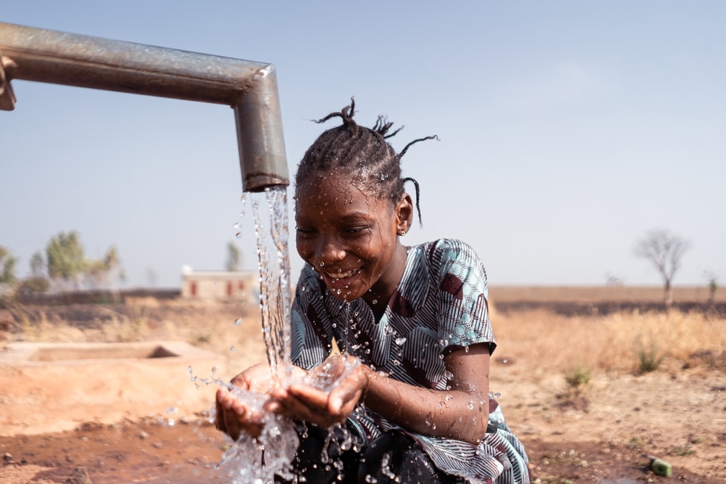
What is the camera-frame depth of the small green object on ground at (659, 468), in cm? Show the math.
Edge pixels: (650, 467), (672, 467)
True size across the line of sight ≈ 10.2 cm
Apparent size = 672 - 650 = 22 px
Focal length ≈ 610 px
Depth = focal length * true size / apparent size = 610 * 10.2 / 22 = 282.8 cm
